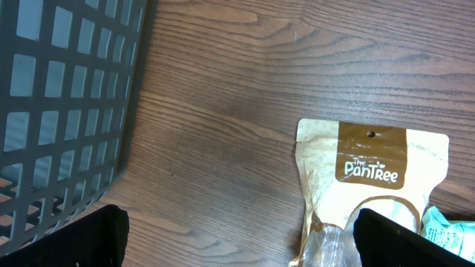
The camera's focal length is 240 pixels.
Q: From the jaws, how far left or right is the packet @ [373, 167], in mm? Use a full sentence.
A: The left/right displacement of the packet @ [373, 167] relative to the tool tip is 139 mm to the right.
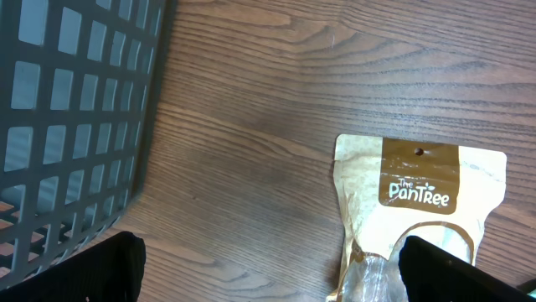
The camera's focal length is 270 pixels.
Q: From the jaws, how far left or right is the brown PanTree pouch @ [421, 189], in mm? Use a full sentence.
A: The left/right displacement of the brown PanTree pouch @ [421, 189] relative to the tool tip is 139 mm to the right.
